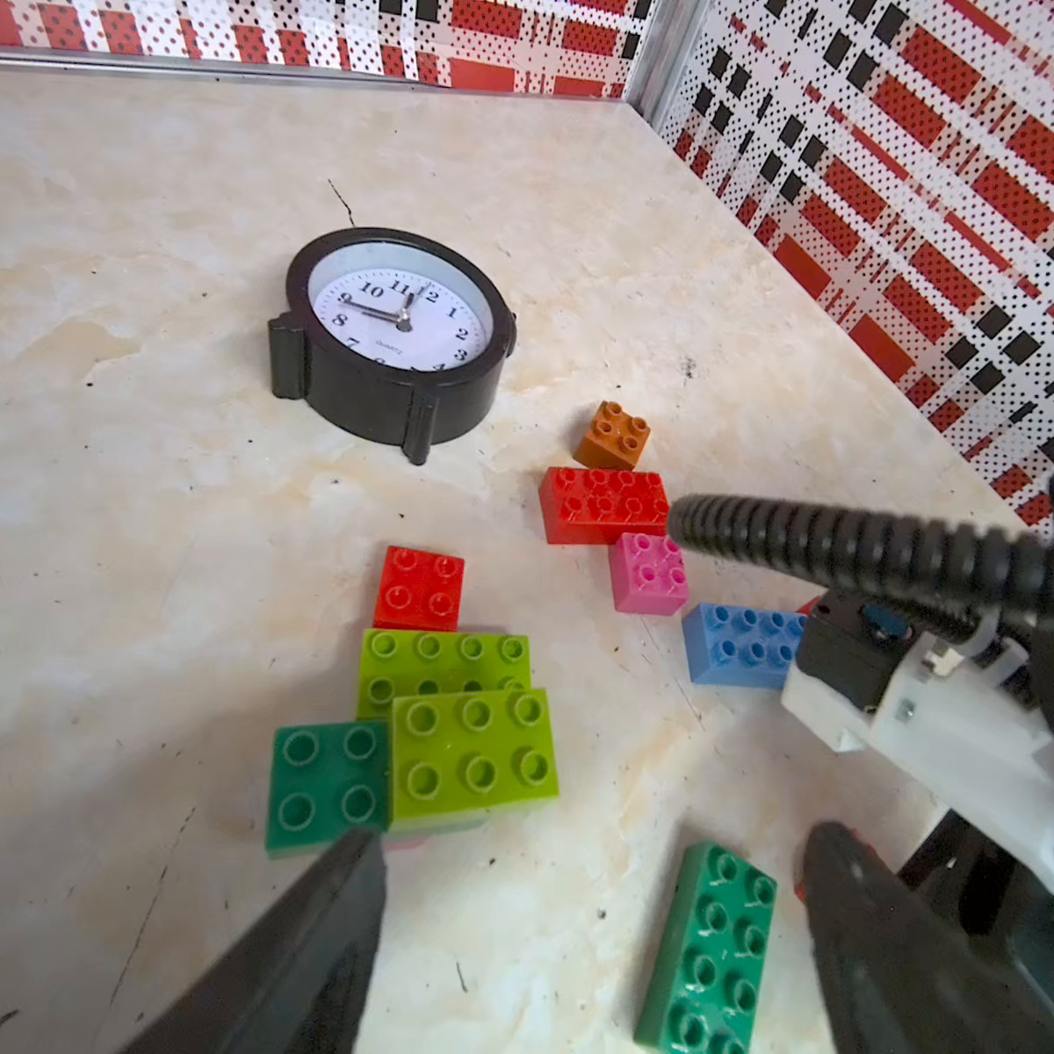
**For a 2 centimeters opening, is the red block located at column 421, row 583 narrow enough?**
No.

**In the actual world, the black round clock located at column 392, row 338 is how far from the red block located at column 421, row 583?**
12.2 centimeters.

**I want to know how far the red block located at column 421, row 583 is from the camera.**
23.8 centimeters.

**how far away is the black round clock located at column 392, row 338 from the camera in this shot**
29.0 centimeters.

